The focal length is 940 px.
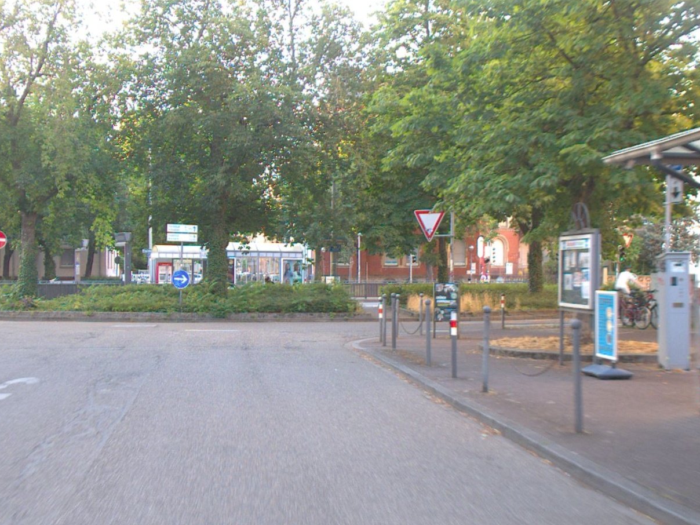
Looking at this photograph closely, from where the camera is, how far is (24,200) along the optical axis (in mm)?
32966

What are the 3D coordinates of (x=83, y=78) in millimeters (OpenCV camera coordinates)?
(-9128, -5997, 31736)

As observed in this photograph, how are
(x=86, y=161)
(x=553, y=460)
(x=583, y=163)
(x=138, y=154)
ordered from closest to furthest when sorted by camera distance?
(x=553, y=460) → (x=583, y=163) → (x=86, y=161) → (x=138, y=154)

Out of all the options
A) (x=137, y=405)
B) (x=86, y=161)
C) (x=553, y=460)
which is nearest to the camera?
(x=553, y=460)

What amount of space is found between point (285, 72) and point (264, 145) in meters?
4.81

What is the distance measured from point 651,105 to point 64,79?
1940 cm

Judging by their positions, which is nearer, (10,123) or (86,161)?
(86,161)

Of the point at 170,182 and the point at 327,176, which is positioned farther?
the point at 327,176

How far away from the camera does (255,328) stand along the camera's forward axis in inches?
973

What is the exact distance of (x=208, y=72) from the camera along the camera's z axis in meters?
29.5

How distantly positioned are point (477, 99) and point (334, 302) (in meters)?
13.6

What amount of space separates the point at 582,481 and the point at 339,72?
26.2m

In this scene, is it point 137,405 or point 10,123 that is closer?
point 137,405

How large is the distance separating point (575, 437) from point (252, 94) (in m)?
21.0

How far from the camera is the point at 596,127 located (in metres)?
15.3

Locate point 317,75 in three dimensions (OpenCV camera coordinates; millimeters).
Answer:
(-1102, -5935, 31096)

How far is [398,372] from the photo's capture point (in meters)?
14.6

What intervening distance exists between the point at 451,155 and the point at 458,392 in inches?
335

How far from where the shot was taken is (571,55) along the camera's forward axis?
684 inches

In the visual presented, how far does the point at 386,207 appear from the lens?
33.9 m

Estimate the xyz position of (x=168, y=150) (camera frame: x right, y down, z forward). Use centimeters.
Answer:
(-669, -393, 3426)

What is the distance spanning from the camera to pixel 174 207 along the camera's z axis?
33.8 meters

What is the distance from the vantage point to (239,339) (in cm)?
2066
